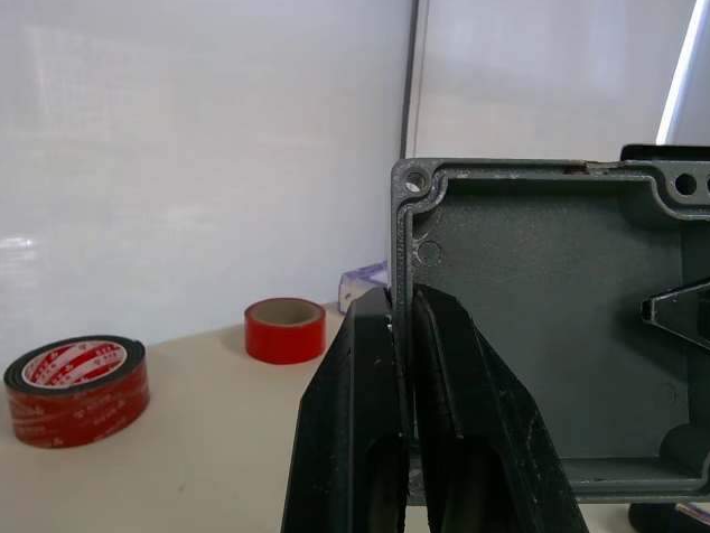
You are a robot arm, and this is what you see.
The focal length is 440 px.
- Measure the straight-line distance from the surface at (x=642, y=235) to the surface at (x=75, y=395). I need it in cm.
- 39.8 cm
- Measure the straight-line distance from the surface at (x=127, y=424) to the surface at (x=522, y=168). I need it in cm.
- 40.6 cm
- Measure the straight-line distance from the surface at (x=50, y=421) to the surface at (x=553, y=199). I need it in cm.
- 40.4 cm
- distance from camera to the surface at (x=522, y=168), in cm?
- 9.5 cm
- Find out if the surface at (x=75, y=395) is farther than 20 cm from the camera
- yes
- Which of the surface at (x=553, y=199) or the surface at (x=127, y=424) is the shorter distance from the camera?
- the surface at (x=553, y=199)
